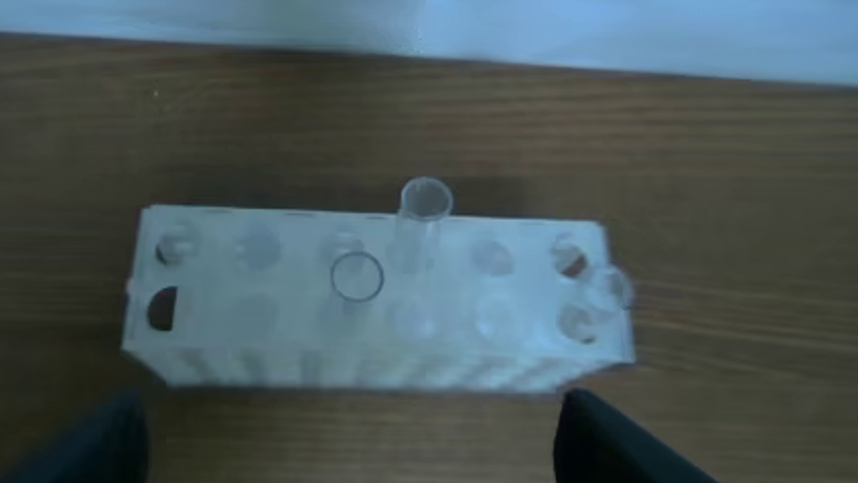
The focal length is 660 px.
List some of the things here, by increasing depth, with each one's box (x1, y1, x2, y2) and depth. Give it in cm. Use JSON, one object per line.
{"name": "white test tube rack", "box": [122, 205, 635, 394], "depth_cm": 23.6}
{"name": "clear glass test tube", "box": [320, 252, 385, 337], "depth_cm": 24.3}
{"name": "clear glass test tube", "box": [580, 264, 635, 321], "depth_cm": 24.9}

